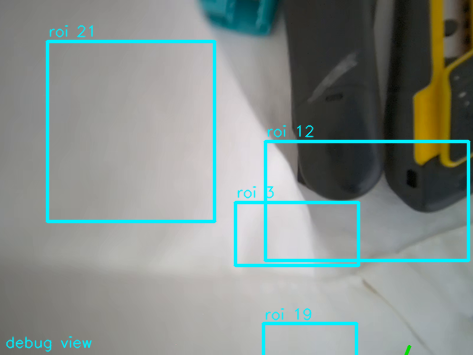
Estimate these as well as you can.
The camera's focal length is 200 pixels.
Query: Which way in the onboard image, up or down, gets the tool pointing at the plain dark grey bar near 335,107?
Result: Up
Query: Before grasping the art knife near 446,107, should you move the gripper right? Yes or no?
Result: Yes
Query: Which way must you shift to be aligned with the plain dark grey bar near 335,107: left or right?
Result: Right
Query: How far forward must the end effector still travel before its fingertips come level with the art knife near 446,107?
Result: Approximately 1.1 cm
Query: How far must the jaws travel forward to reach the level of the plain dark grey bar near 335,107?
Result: Approximately 1.8 cm
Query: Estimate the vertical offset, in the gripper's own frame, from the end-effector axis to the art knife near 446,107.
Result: Up 7.6 cm
